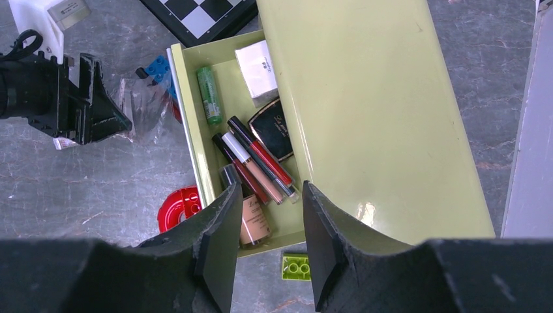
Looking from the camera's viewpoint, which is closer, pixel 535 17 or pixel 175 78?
pixel 175 78

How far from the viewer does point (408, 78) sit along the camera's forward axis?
244 millimetres

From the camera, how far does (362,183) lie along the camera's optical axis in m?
0.244

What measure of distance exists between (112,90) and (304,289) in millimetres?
413

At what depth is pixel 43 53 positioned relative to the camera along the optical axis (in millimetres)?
287

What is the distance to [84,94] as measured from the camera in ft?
1.014

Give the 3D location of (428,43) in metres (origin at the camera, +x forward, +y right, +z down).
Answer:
(0.244, 0.134, -0.100)

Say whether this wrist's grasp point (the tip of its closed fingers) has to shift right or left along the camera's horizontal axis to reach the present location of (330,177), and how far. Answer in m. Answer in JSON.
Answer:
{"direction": "right", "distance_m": 0.050}

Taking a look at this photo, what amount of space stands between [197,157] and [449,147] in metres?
0.236

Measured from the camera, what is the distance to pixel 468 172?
23.8cm

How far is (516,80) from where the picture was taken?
0.462 meters

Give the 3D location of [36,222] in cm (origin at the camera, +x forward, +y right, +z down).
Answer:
(40.2, -34.4, 9.3)

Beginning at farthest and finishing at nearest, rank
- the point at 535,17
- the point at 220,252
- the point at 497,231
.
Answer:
the point at 535,17, the point at 497,231, the point at 220,252

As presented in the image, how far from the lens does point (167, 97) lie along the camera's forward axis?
41.9cm

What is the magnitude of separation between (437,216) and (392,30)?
166mm

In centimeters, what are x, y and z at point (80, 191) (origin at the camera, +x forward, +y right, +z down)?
(40.9, -28.5, 5.0)

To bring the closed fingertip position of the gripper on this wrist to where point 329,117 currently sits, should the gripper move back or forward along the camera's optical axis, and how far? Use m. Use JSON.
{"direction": "forward", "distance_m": 0.100}

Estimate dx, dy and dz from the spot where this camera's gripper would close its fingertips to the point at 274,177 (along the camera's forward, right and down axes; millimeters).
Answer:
(179, 1, 6)

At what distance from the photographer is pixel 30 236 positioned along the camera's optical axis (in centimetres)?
40.0

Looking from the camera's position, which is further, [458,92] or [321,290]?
[458,92]

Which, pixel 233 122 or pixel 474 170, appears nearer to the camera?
pixel 474 170

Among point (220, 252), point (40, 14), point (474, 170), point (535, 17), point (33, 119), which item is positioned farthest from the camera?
point (535, 17)

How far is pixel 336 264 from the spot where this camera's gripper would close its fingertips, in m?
0.085

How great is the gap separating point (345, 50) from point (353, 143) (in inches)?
3.27

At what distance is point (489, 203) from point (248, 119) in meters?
0.401

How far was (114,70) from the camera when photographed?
42.6cm

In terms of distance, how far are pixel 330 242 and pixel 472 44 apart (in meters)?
0.541
